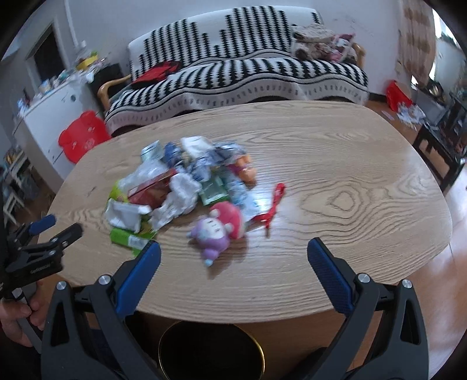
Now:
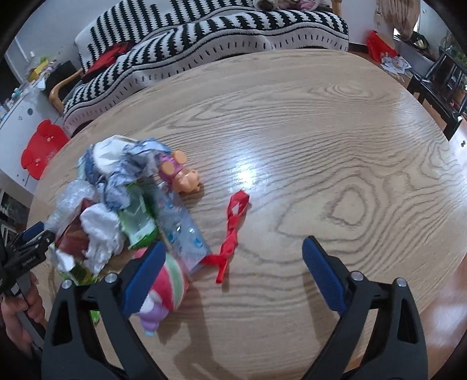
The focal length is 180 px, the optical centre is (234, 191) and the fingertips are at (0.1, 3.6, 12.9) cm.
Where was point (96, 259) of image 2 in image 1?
[164, 215]
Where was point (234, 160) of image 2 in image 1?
[275, 168]
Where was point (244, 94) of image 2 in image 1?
[283, 131]
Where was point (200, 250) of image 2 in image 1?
[257, 208]
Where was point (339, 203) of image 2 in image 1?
[337, 198]
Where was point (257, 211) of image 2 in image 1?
[288, 197]
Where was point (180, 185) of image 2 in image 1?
[244, 175]
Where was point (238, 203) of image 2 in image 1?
[280, 189]
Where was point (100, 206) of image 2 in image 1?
[189, 175]
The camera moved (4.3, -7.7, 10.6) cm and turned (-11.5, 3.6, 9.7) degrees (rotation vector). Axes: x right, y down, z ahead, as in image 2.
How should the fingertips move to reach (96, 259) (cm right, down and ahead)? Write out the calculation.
In image 1: (164, 215)
Lens distortion: too large to triangulate
Depth ~ 15.3 cm
Right of the camera ~ -16.2 cm
Down from the camera ~ 8.0 cm
From the fingertips = (right, down, depth) - fingertips = (-16.2, 8.0, 15.3) - (0.1, 3.6, 12.9) = (-16.3, 4.4, 2.4) cm
Is that point where the fingertips would close? no
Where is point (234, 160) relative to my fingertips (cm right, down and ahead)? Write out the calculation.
In image 1: (275, 168)
Lens distortion: small
With the camera's turn undone = (275, 168) rotated by (11.5, -3.6, -9.7) degrees = (257, 124)
Parallax in y = 124 - 160 = -36 px
Pixels from centre = 124 - 191 = -67 px
Depth = (focal length * move down - pixels from centre * move ahead) / parallax = (180 * (-7.7) - (-67) * 10.6) / (-36) = (-1386 - (-710.2)) / (-36) = -675.8 / (-36) = 18.8 cm
Right of the camera ~ 0.1 cm
Down from the camera ~ -3.4 cm
From the fingertips = (right, down, depth) - fingertips = (0.1, -3.4, 18.8) - (0.1, 3.6, 12.9) = (0.0, -7.0, 5.9) cm
Is that point where the fingertips would close? no
